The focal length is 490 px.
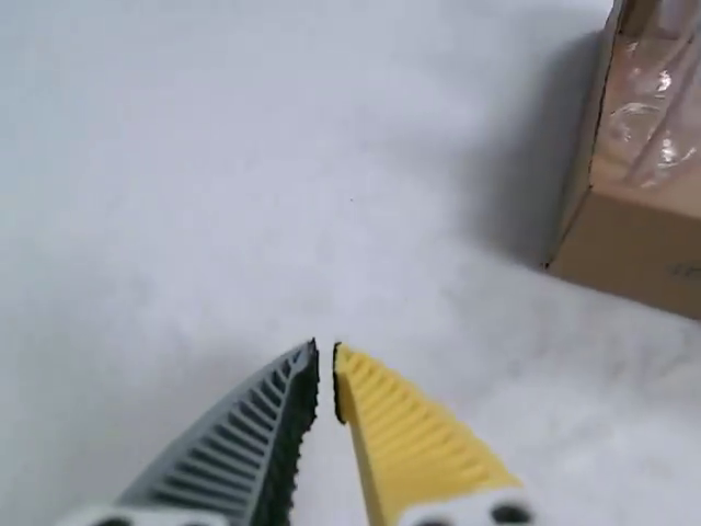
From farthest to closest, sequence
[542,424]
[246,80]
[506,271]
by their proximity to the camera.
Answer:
[246,80] > [506,271] > [542,424]

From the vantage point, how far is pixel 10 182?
23.3 centimetres

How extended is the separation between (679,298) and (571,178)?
2.44 inches

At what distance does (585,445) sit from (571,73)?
18.5cm

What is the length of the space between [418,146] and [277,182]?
6.9 cm

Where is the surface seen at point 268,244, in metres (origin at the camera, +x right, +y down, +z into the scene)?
(-0.035, -0.008, 0.211)

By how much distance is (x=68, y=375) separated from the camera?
0.607 feet

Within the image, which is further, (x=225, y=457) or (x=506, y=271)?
(x=506, y=271)

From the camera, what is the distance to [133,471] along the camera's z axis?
0.167 m

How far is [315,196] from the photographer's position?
22.2 cm

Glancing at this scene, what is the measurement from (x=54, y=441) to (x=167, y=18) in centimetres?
23.8

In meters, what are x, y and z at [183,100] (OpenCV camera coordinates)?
(-0.087, -0.085, 0.257)

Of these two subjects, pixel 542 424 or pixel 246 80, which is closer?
pixel 542 424

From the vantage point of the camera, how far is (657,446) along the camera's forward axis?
0.542ft

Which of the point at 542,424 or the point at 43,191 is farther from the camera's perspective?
the point at 43,191

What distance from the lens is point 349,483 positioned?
0.536 ft

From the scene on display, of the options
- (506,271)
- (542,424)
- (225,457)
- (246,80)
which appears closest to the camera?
(225,457)

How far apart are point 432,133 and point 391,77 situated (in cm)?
4.4

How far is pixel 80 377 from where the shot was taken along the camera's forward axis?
0.606ft

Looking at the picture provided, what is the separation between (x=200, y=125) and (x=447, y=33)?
0.143 meters

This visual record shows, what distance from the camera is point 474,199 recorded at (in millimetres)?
218

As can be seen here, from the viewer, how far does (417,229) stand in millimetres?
212

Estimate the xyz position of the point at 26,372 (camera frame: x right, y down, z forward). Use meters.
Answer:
(-0.122, 0.040, 0.186)
